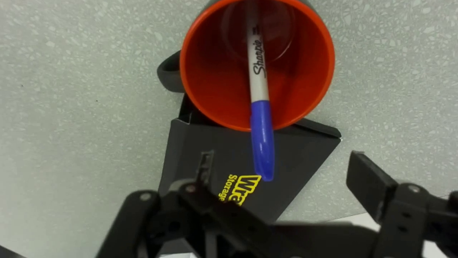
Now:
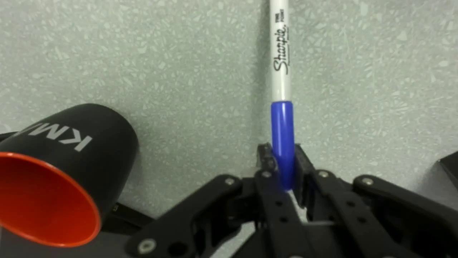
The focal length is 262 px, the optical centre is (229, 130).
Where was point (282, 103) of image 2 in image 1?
moved
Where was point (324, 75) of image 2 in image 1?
out of view
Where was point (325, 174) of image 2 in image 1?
on the gripper
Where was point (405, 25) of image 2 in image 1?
out of view
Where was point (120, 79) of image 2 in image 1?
out of view
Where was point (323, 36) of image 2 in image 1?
out of view
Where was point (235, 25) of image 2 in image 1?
out of view
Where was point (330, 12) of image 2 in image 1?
out of view
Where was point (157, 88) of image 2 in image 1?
out of view
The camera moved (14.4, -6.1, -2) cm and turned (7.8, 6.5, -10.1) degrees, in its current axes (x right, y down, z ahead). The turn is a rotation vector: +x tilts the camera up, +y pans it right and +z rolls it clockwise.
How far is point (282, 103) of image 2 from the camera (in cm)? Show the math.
Same point in image 1: it moved, so can't triangulate
Depth by eye ~ 15.2 cm
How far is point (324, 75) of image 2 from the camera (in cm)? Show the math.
Same point in image 1: out of view, so can't triangulate
Depth by eye ~ 19.8 cm
